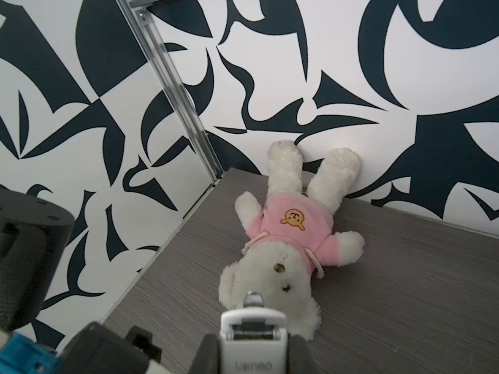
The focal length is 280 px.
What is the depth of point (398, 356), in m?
0.368
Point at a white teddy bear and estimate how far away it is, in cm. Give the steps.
Location: (294, 242)
Endpoints: (243, 227), (362, 250)
Size in pixels = √((362 - 243)² + (250 - 227)²) = 121 px
Physical size ≈ 19.1 cm
Depth = focal length × physical size / size in pixels = 280 × 19.1 / 121 = 44.2 cm
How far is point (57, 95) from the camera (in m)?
0.485
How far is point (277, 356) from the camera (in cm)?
8.2
